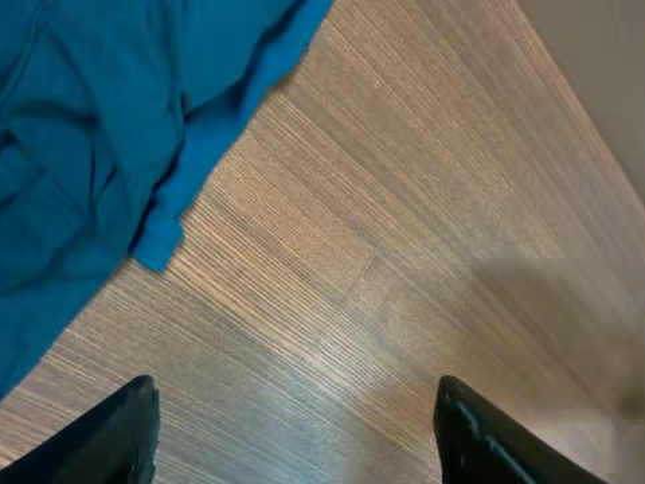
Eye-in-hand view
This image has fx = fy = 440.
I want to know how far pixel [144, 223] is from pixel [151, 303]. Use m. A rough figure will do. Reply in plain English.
Close to 0.05 m.
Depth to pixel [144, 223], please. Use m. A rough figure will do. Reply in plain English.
Roughly 0.23 m.
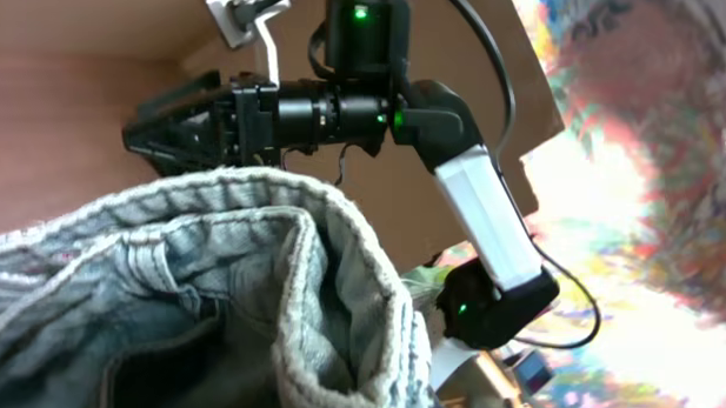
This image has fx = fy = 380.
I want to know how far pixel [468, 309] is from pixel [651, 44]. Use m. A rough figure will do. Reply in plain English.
Close to 2.45 m.
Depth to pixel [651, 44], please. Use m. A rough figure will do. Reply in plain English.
Roughly 2.10 m.
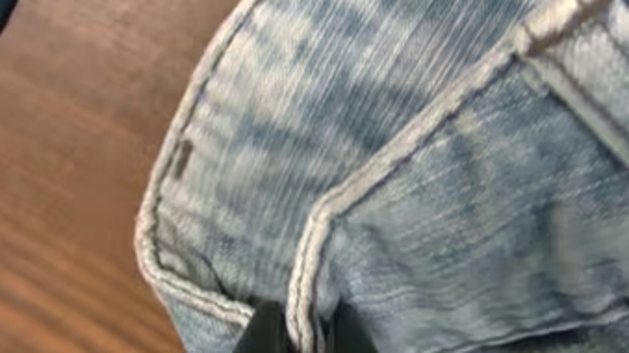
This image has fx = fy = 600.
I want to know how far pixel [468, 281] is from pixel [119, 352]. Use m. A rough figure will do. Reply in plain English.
Close to 0.09 m.
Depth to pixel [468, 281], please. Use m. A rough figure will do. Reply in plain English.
Roughly 0.12 m.
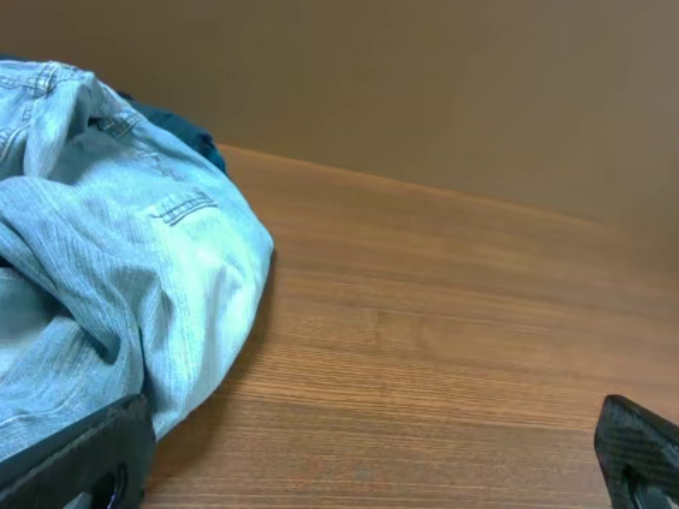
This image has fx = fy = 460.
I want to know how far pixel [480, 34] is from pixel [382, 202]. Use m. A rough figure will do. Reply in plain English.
Close to 0.22 m.
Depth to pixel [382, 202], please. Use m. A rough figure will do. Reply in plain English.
Roughly 0.55 m.
